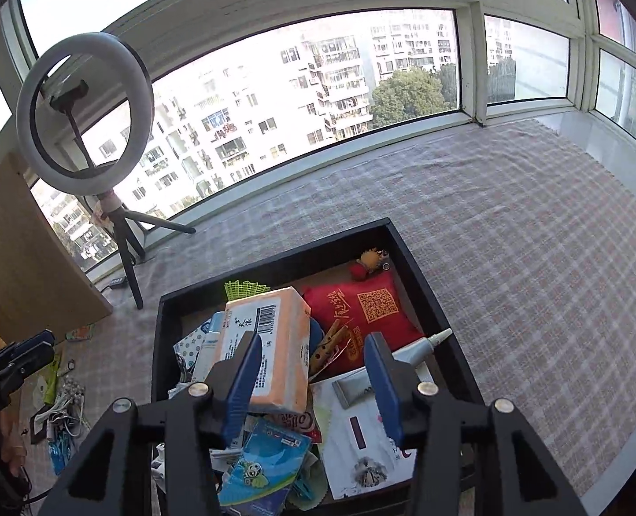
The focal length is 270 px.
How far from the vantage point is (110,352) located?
0.371 m

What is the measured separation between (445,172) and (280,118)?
333 millimetres

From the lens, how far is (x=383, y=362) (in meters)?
0.097

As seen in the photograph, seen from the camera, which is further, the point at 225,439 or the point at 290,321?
the point at 290,321

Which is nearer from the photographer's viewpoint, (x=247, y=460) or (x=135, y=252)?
(x=247, y=460)

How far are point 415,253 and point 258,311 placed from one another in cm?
22.8

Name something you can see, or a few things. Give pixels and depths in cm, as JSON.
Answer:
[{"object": "blue packet", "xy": [263, 471], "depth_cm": 18.3}, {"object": "tray", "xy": [417, 278], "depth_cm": 27.9}, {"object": "white booklet", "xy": [364, 454], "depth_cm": 18.7}, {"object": "red pouch", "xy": [360, 313], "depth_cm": 27.0}, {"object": "grey tube", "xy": [413, 353], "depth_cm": 22.4}, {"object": "small doll", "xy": [369, 262], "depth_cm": 34.1}]

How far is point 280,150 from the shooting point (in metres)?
0.531

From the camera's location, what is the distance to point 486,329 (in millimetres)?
264

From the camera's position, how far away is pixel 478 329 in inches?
10.51

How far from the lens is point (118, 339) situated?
0.386 meters

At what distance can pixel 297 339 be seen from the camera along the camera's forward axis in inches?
9.05

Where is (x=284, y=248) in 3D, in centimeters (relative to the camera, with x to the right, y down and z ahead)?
(-5.2, -1.5, 42.2)

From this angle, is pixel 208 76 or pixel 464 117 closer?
pixel 208 76

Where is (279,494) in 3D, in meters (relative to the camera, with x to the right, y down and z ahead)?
(-0.033, 0.204, 0.166)

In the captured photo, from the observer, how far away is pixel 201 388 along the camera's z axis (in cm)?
7.4

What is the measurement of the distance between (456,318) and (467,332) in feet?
0.072

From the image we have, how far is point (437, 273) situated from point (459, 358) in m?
0.139
